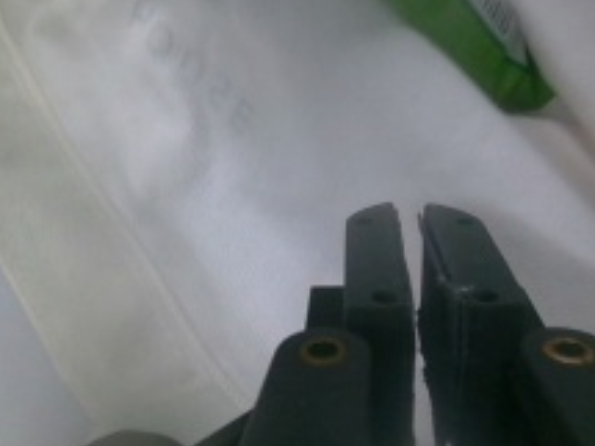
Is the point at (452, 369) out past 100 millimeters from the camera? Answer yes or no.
no
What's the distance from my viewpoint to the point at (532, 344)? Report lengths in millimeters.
about 69 millimeters
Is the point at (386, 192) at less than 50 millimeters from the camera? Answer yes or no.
no
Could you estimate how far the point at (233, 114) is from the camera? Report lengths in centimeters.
about 16.3 centimeters
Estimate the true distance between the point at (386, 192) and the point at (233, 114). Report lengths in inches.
about 2.0 inches
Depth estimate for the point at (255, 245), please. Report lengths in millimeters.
about 157 millimeters
